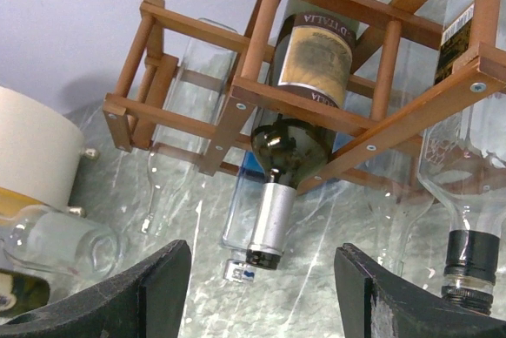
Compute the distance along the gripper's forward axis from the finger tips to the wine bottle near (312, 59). 21.2 cm
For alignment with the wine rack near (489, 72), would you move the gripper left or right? right
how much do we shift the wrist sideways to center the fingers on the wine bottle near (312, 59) right by 3.4 cm
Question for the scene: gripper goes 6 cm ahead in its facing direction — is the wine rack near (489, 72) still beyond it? yes
